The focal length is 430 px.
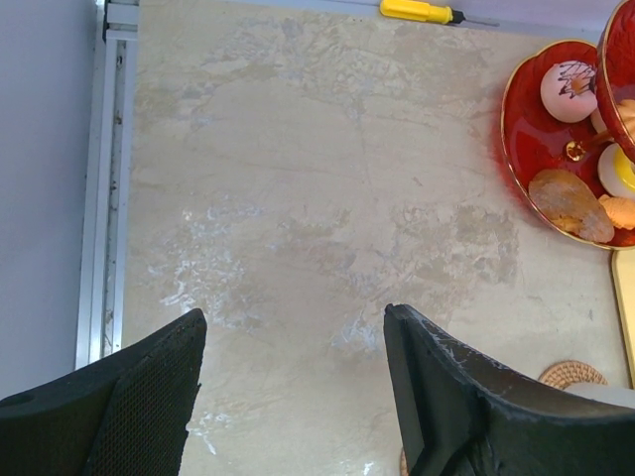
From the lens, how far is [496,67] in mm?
487

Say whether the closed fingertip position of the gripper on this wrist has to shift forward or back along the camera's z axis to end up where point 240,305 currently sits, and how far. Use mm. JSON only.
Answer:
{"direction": "forward", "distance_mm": 241}

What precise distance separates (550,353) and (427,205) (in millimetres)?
201

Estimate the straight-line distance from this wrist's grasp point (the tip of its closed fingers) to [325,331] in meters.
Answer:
0.259

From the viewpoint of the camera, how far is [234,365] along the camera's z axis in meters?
0.379

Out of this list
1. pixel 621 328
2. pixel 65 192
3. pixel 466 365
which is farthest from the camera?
pixel 621 328

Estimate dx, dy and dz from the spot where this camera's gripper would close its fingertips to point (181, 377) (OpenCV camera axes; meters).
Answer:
(-0.032, 0.012, -0.030)

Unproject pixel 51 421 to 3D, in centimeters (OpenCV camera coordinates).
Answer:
(-3.9, 2.7, 6.2)

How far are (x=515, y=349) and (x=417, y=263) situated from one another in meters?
0.135

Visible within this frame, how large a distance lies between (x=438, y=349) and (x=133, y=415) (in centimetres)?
6.8

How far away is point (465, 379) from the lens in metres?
0.079

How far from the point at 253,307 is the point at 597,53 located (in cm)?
35.8

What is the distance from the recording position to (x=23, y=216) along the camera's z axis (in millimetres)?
308

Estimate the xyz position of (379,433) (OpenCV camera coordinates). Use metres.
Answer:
(0.058, 0.182, 0.391)

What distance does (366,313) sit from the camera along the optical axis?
16.10 inches

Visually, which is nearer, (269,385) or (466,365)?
(466,365)

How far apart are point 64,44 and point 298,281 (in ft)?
0.969

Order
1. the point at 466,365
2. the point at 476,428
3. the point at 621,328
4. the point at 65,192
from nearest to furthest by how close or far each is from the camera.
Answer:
the point at 476,428 → the point at 466,365 → the point at 65,192 → the point at 621,328

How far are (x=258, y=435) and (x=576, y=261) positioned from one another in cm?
37.9

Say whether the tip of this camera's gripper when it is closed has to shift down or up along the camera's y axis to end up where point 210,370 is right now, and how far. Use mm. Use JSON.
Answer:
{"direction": "down", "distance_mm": 90}

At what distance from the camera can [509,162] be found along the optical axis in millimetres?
434

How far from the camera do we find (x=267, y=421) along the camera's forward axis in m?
0.376

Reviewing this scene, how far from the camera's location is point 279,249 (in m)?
0.405

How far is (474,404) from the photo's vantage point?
0.067m

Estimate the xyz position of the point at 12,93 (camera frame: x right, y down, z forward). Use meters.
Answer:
(-0.211, -0.100, 0.295)

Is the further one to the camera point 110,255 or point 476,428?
point 110,255

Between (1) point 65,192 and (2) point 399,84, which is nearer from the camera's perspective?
(1) point 65,192
